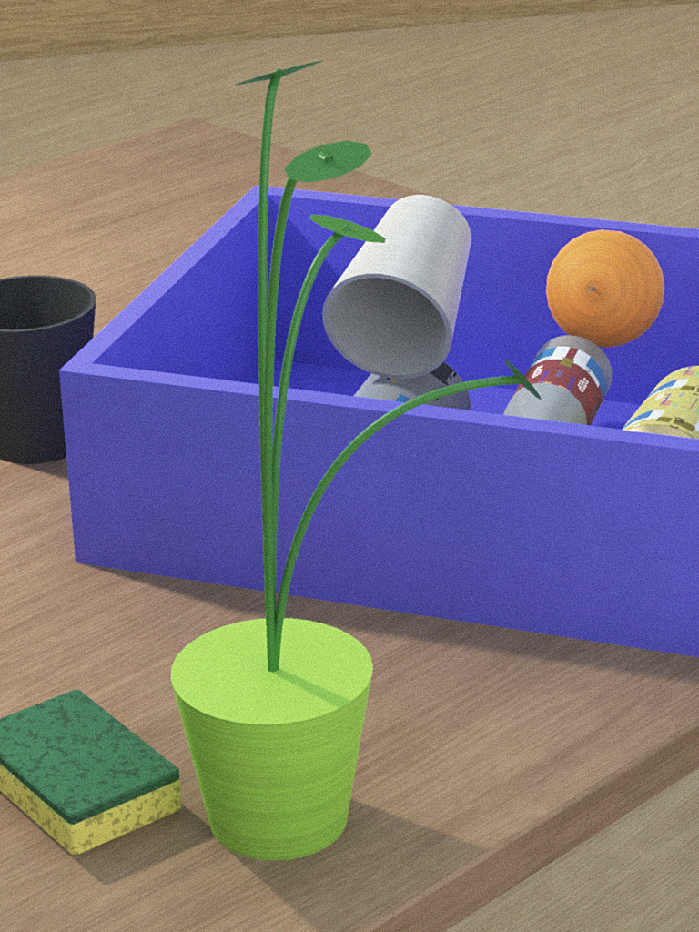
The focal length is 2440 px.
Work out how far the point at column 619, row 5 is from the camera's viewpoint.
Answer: Approximately 477 centimeters.
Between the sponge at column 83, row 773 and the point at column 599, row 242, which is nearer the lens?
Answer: The sponge at column 83, row 773.
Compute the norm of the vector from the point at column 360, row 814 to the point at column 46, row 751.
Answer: Approximately 15 centimeters.
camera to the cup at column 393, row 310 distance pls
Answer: Approximately 146 centimeters.
